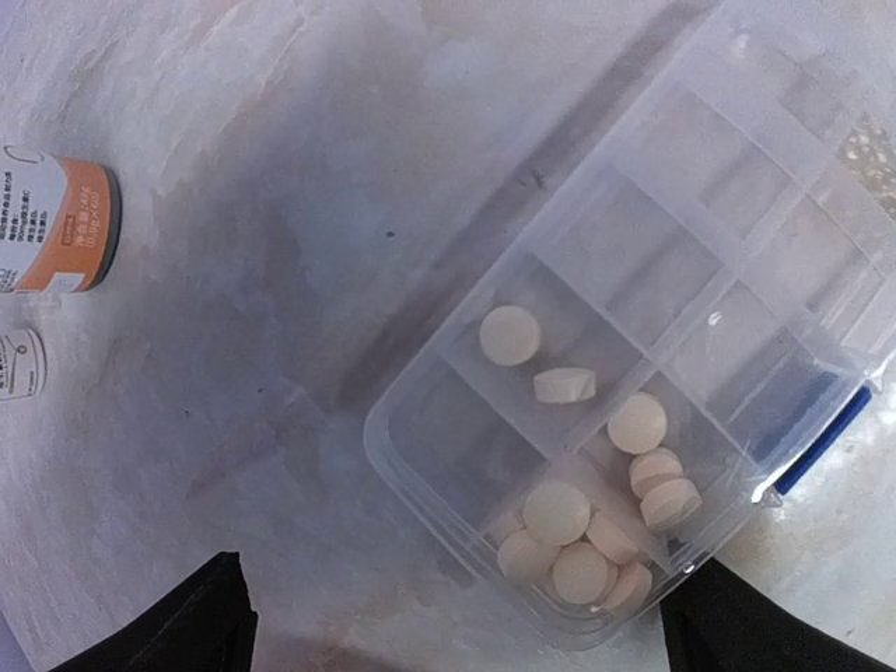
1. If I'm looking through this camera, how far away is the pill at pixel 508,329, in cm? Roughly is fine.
11
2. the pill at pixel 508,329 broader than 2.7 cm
No
